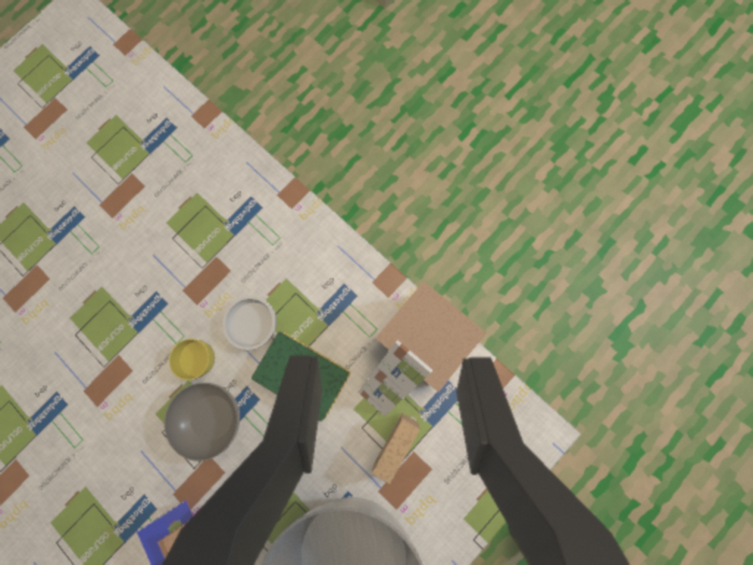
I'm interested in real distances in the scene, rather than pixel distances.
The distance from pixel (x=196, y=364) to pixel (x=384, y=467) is 26.8 centimeters.
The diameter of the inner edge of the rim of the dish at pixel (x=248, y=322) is 6.0 centimeters.
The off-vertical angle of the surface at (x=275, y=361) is 90°.
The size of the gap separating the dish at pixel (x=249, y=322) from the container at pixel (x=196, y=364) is 2.5 centimeters.
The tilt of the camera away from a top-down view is 10°.
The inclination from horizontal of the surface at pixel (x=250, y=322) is 0°.
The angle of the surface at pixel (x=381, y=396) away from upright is 34°.
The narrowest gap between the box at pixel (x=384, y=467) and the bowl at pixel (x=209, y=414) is 16.4 centimeters.
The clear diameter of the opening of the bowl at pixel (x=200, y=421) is 8.6 centimeters.
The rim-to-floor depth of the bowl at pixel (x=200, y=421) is 2.7 centimeters.
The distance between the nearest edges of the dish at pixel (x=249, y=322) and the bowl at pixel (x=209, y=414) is 4.8 centimeters.
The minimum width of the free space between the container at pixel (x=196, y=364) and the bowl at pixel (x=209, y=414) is 0.7 centimeters.
